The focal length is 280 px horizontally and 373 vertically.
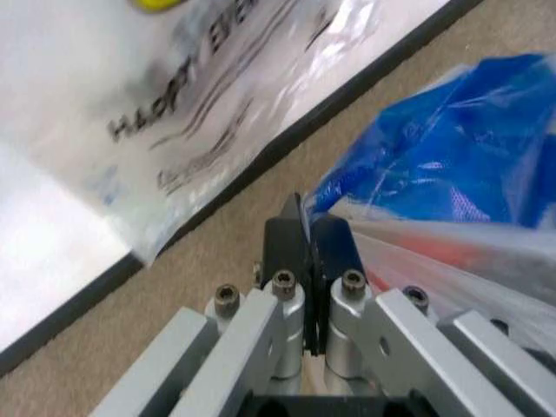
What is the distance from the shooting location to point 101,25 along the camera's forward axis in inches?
5.92

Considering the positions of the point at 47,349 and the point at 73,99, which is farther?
the point at 47,349

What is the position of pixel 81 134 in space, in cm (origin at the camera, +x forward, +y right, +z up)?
(18.5, -13.0, 3.7)

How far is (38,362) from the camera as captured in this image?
48.1 centimetres

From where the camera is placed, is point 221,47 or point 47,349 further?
point 47,349

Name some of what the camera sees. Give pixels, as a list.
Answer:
- garbage bag (452, 148)

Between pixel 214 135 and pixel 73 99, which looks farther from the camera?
pixel 214 135

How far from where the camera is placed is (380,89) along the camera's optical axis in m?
0.504

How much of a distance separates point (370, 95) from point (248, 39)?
34.3 centimetres

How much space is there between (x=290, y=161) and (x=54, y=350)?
0.477 m

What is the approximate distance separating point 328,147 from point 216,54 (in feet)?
1.047

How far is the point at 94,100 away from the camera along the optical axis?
0.173 meters

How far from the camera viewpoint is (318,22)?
274mm

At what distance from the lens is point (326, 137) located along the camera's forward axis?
500 millimetres

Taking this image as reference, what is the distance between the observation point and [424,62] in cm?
50.6

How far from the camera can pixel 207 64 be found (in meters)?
0.206

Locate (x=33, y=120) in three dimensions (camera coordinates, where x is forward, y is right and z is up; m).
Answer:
(0.168, -0.147, 0.040)

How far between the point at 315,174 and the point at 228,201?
0.157 meters
